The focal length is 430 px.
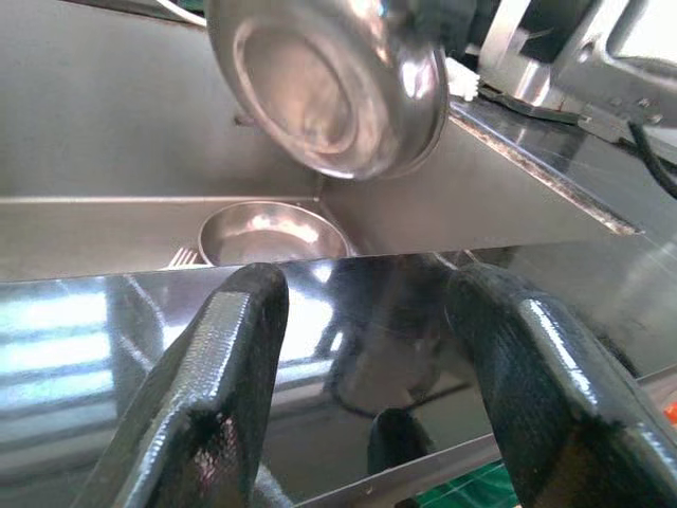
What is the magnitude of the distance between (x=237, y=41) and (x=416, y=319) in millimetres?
161

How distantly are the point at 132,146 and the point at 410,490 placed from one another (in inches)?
19.54

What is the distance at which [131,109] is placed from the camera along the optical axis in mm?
467

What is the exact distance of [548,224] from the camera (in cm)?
32.9

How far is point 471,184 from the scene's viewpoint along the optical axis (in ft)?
1.290

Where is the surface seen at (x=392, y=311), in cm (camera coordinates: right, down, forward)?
(1.9, 2.1, 15.1)

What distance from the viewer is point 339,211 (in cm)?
59.4

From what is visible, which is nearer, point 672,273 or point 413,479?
point 413,479

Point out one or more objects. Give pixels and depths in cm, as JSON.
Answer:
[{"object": "steel bowl", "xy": [327, 89], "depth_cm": 20.8}]

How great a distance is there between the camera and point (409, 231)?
46.7 centimetres

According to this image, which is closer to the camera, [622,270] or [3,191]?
[622,270]

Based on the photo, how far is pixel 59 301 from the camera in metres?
0.114

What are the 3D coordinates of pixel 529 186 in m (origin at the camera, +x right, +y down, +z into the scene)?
(0.153, -0.052, 0.343)

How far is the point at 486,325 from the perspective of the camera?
3.25 inches

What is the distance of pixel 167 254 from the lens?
18.81 inches

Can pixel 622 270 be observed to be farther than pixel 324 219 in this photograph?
No

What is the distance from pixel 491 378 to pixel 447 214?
13.90 inches

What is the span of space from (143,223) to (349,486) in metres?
0.484
